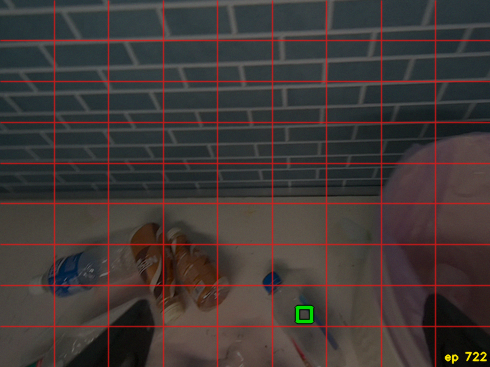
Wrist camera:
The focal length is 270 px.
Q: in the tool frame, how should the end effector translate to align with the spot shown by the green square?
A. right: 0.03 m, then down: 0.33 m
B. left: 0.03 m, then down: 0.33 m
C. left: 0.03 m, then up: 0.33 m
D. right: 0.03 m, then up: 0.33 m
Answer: A. right: 0.03 m, then down: 0.33 m
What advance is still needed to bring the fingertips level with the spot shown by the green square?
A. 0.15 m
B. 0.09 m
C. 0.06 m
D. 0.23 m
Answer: D. 0.23 m
